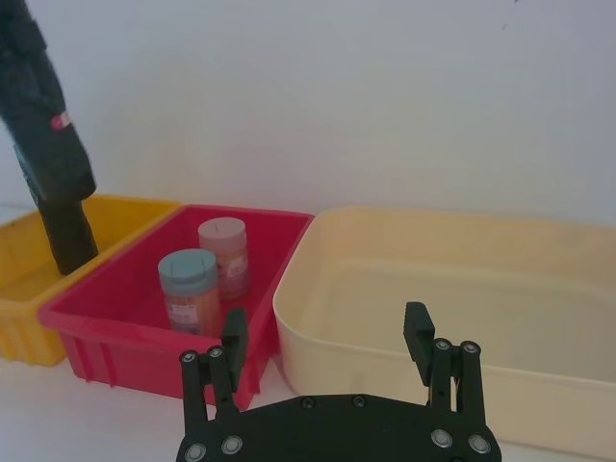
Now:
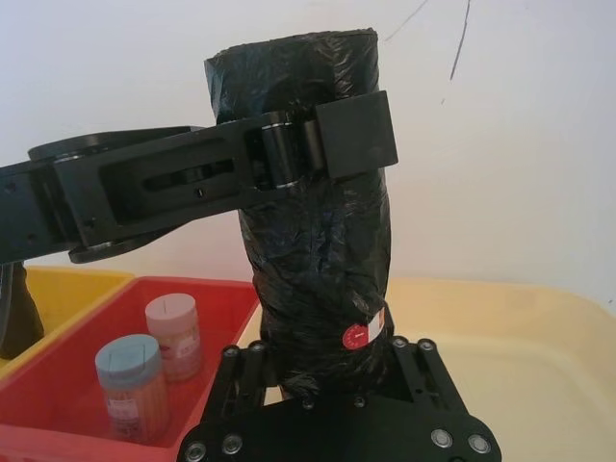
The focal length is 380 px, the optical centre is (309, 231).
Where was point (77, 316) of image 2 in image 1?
[133, 234]
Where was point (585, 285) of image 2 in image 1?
out of view
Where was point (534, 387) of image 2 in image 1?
[579, 321]
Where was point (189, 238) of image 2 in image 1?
[233, 169]
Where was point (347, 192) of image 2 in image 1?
moved
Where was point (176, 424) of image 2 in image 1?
hidden
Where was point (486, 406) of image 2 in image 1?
[530, 335]
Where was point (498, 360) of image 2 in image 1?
[542, 296]
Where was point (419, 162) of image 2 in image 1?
[474, 91]
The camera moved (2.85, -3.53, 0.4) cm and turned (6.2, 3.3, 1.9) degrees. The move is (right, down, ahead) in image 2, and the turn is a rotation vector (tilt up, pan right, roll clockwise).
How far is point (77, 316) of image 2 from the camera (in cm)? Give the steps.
Match in image 1: (133, 234)
Lens distortion: small
With the camera's turn undone = (133, 234) rotated by (-6.2, -3.3, -1.9) degrees = (105, 282)
Disparity in y = 282 - 316 = -34 px
Pixels from centre = 282 - 231 = 51 px
Depth = (focal length · move down - pixels from centre · move ahead) / disparity = (380 · (-3.53) - 51 · 0.4) / (-34) = (-1341.4 - 20.4) / (-34) = -1361.8 / (-34) = 40.1 cm
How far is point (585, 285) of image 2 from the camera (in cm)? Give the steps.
Match in image 1: out of view, so can't triangulate
Estimated depth ≈ 47.3 cm
